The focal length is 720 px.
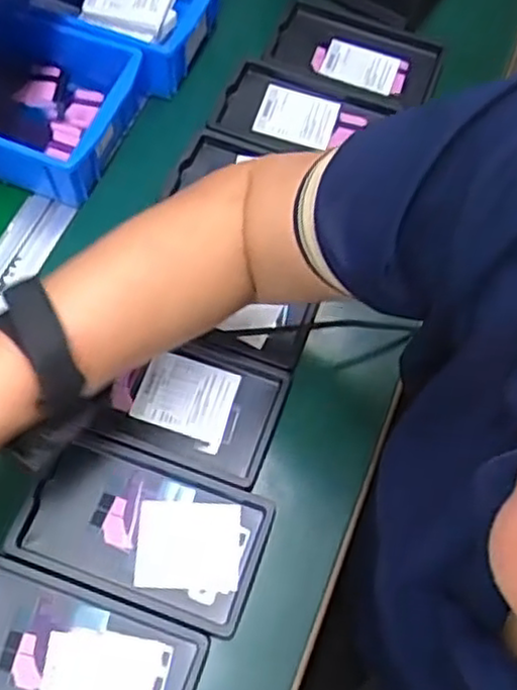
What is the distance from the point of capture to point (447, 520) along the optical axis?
1.033ft

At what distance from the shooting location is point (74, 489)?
0.499m

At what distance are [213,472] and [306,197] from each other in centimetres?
21.7

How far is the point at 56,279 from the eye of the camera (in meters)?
0.387

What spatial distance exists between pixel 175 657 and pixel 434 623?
202mm

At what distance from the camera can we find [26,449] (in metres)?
0.402

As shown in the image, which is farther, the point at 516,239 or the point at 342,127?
the point at 342,127

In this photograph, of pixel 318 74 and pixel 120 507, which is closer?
pixel 120 507

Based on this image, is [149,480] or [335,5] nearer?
[149,480]

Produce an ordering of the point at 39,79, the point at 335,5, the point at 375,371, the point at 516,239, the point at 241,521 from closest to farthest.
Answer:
1. the point at 516,239
2. the point at 241,521
3. the point at 375,371
4. the point at 39,79
5. the point at 335,5

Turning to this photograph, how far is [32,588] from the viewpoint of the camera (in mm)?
467

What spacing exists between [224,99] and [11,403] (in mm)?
389

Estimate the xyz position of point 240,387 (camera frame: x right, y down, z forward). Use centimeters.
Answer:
(-1.3, 3.2, 53.6)

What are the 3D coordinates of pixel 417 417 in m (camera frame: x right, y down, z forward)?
(0.073, 0.033, 0.329)

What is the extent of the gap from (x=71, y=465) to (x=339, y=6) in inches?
19.78

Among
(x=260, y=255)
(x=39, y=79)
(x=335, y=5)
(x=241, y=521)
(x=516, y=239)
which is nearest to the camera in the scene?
(x=516, y=239)

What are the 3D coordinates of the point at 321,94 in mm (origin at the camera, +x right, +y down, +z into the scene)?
(57, -228, 655)

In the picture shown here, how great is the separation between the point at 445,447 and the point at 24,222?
0.417 metres

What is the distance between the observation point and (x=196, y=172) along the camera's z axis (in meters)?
0.618

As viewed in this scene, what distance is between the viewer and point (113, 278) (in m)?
0.383

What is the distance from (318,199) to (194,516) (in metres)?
0.246

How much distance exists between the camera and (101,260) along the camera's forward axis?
389mm

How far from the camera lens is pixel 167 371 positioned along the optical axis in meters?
0.538
